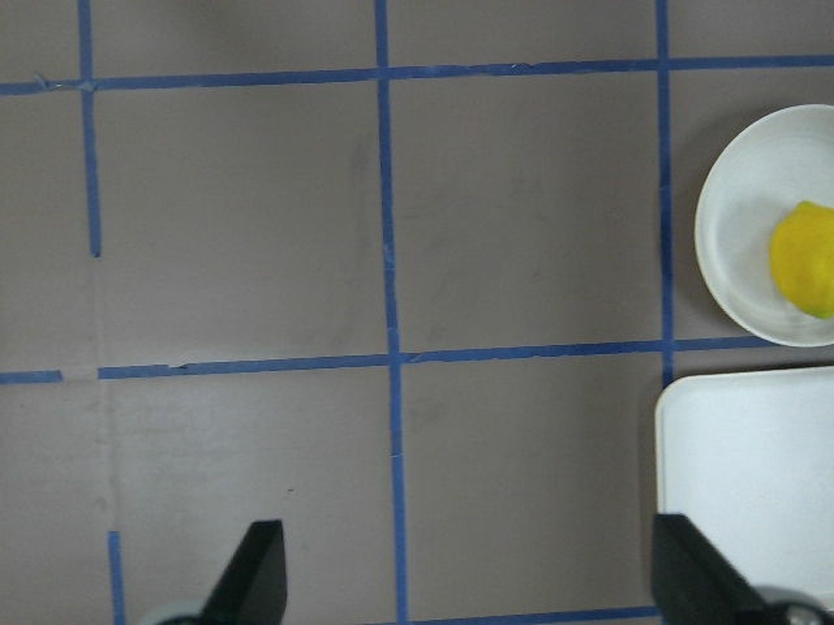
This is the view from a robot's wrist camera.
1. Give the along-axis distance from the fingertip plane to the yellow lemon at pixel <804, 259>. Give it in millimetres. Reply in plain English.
In the pointing direction, the distance still to close between the jaws and the yellow lemon at pixel <804, 259> is 325 millimetres.
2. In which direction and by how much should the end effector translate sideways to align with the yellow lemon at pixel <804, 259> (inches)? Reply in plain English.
To line the gripper up with the yellow lemon at pixel <804, 259>, it needs to move 11.4 inches right.
